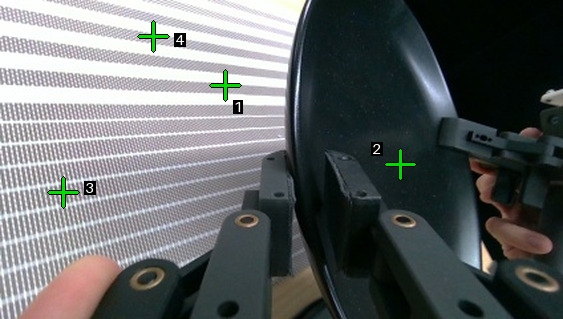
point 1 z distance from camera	26.6 centimetres
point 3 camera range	15.6 centimetres
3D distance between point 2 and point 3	20.2 centimetres
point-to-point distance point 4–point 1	7.0 centimetres
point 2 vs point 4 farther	Point 4
